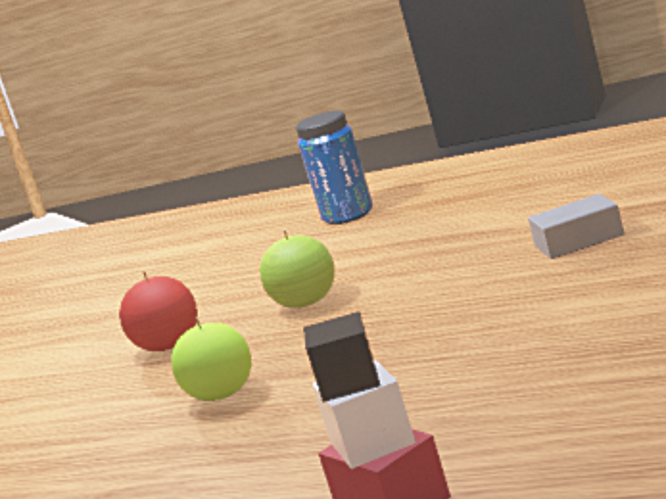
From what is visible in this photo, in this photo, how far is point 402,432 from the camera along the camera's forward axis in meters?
0.885

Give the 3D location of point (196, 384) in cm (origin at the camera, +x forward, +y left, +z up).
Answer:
(114.1, 11.5, -11.4)

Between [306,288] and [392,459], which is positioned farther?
[306,288]

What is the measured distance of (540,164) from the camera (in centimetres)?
155.1

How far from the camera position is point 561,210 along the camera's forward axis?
1.286 meters

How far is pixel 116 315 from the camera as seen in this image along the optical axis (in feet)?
4.821

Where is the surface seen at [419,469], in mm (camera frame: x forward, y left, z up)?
(889, -56, -143)

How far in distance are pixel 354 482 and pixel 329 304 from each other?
17.09 inches

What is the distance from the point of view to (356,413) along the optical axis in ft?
2.863

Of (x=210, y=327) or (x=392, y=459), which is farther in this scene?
(x=210, y=327)

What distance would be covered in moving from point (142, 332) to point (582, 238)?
41.9 cm

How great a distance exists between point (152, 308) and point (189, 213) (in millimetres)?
512

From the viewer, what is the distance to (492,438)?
96.9 cm

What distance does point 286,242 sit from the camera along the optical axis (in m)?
1.309

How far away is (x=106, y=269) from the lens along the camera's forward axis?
1.649 m

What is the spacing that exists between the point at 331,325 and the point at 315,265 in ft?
1.337

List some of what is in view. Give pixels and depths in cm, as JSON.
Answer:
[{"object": "jar", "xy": [334, 167], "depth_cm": 152.1}, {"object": "cube", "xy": [367, 421], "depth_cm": 87.6}, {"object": "block", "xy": [388, 484], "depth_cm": 87.3}]
